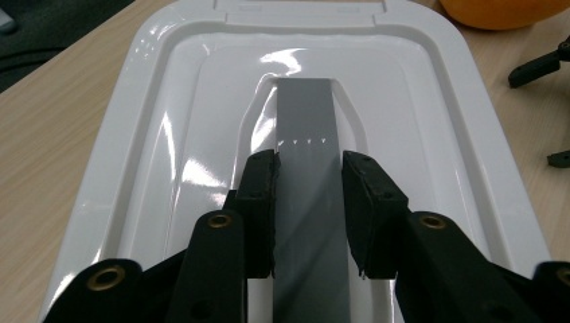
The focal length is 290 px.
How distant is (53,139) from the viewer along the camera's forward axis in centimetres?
27.1

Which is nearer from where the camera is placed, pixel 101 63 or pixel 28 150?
pixel 28 150

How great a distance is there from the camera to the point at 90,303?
0.05 m

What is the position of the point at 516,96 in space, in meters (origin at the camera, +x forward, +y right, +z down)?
(0.303, 0.243, -0.069)

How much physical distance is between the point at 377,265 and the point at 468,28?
37.6 centimetres

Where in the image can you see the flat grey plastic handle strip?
[305,167]

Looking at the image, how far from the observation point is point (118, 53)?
1.044 feet

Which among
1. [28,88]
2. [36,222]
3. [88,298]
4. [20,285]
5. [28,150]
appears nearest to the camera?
[88,298]

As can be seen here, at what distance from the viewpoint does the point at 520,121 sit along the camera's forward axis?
29.0 centimetres

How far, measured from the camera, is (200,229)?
68 mm

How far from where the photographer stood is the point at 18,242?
0.23m

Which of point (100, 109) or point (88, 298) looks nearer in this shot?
point (88, 298)

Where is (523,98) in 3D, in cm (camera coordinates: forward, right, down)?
(30.2, 24.9, -6.5)

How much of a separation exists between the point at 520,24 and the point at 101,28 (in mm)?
470

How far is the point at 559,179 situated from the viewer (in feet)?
0.86

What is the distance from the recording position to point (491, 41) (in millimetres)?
336

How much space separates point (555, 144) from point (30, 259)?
47.2 centimetres
